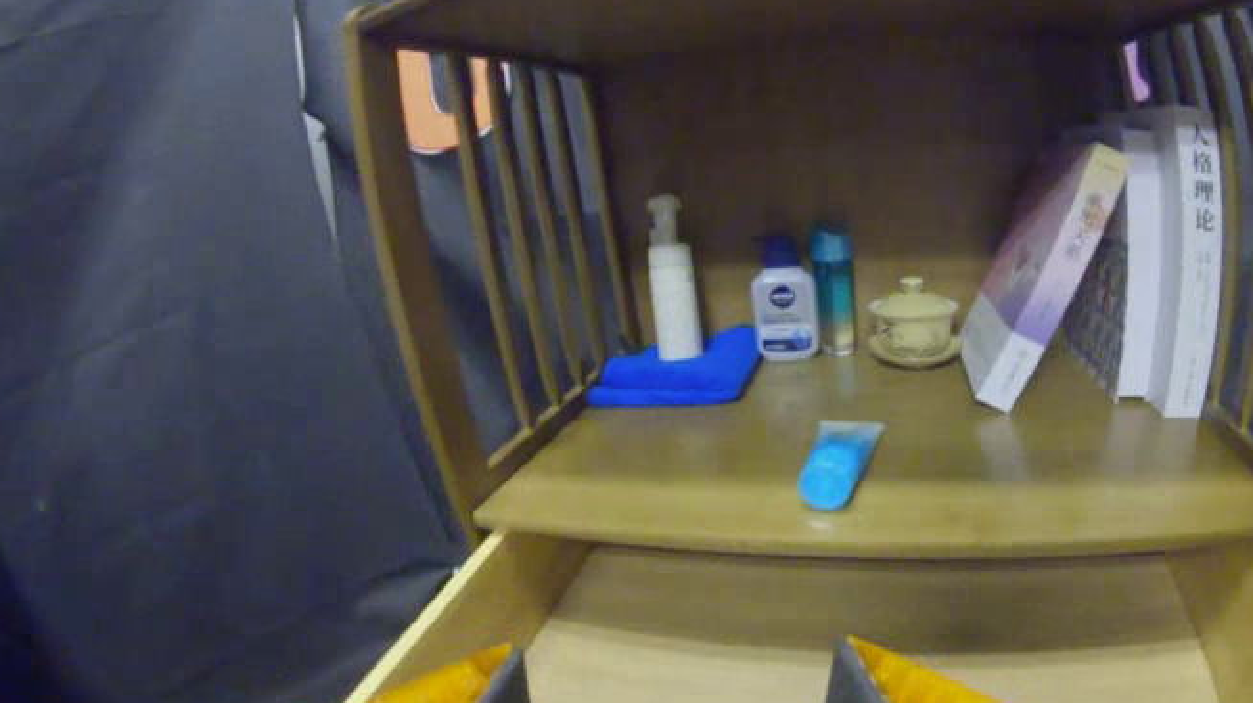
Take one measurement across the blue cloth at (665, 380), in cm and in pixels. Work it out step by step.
Physical size ~ 16.4 cm
Endpoints: (589, 400), (757, 356)
Size in pixels = sqrt((757 - 589)**2 + (400 - 356)**2) = 174 px
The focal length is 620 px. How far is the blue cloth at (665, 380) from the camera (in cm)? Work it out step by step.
Depth = focal length * physical size / size in pixels = 620 * 16.4 / 174 = 58.4 cm
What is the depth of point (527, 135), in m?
0.46
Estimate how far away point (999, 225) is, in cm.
51.3
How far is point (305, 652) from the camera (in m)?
0.99
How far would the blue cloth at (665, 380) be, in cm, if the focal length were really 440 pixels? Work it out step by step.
Depth = focal length * physical size / size in pixels = 440 * 16.4 / 174 = 41.5 cm
